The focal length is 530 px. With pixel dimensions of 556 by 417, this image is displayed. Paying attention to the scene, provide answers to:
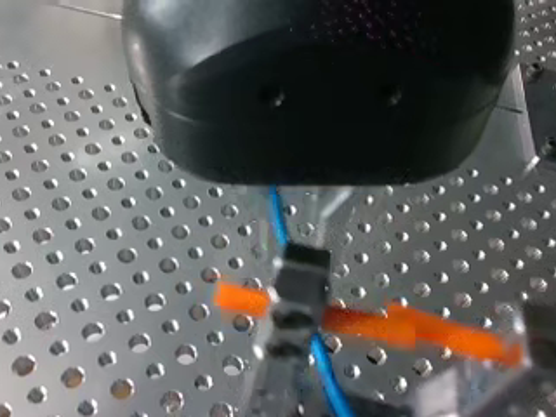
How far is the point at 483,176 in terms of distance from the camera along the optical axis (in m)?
0.314

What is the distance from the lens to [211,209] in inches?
10.56

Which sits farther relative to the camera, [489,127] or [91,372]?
[489,127]

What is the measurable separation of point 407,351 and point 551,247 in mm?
112

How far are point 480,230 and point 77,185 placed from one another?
0.697 feet

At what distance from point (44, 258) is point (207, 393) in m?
0.097

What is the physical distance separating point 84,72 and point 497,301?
0.869ft

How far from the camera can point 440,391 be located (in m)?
0.070

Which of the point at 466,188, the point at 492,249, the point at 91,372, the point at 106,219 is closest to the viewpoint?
the point at 91,372

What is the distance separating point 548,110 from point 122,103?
0.897ft

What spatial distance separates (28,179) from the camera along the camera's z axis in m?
0.263

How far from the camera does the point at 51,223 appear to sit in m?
0.249

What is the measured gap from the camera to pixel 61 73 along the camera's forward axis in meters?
0.316

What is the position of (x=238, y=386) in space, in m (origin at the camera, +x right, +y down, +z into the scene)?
(-0.016, 0.072, 0.212)

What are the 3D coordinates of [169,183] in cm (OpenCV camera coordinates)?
(-5.7, -1.3, 27.5)

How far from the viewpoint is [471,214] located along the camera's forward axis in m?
0.293

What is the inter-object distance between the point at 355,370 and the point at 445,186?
129 millimetres

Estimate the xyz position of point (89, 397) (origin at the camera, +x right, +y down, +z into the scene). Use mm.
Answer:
(-73, 73, 201)

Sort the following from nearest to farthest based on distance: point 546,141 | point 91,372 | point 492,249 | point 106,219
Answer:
point 91,372 → point 106,219 → point 492,249 → point 546,141

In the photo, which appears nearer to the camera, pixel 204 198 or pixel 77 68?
pixel 204 198

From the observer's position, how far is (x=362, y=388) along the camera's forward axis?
0.220 m

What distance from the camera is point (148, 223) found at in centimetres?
25.9

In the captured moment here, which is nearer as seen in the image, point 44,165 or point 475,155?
point 44,165
